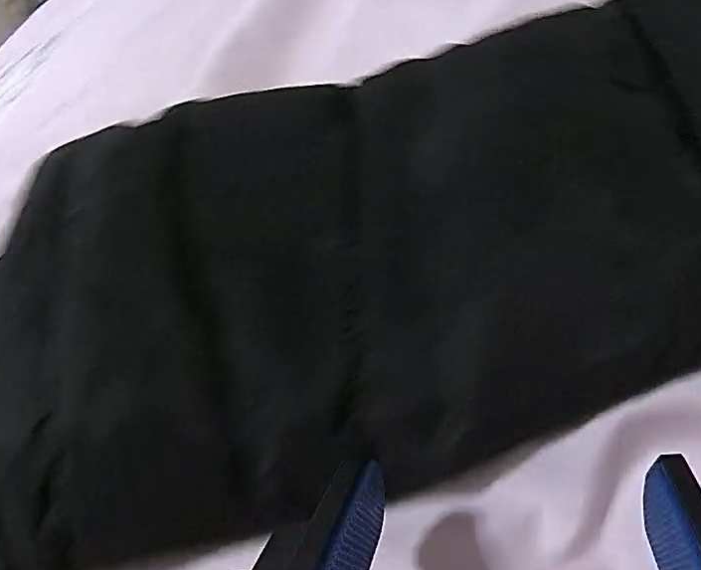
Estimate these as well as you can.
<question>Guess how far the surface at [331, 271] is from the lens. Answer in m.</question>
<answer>It's roughly 0.158 meters from the lens.</answer>
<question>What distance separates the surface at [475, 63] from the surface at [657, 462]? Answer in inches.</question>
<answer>The distance is about 5.2 inches.</answer>
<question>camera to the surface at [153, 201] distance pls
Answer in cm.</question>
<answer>Depth: 17.8 centimeters.</answer>
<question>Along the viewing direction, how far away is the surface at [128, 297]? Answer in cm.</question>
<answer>Close to 16.4 centimeters.</answer>
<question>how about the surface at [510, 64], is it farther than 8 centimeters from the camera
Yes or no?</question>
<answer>yes</answer>
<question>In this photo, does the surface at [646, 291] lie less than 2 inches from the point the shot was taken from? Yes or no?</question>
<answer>no</answer>
